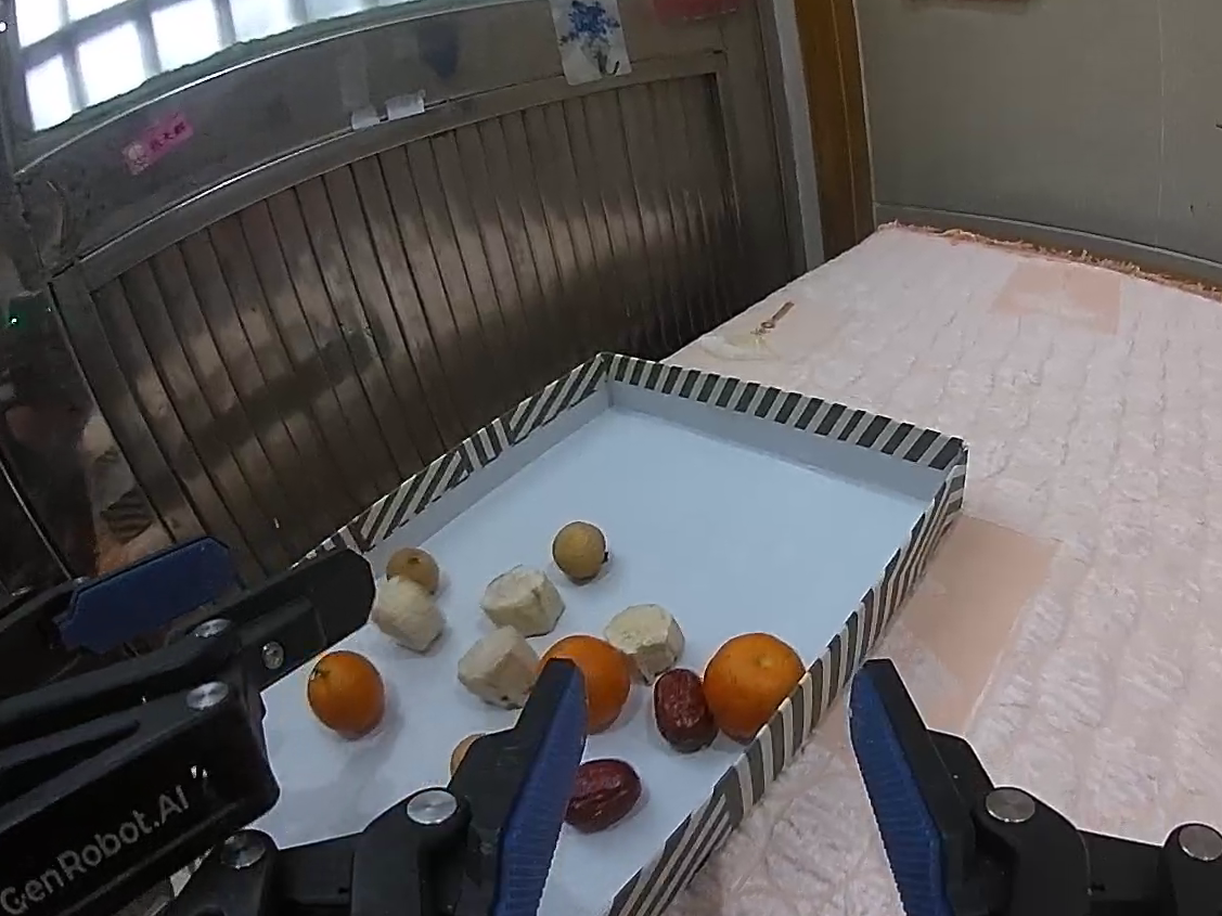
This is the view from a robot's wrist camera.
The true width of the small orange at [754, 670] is 3.2 cm.
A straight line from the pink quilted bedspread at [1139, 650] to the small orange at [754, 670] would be 15.1 cm long.
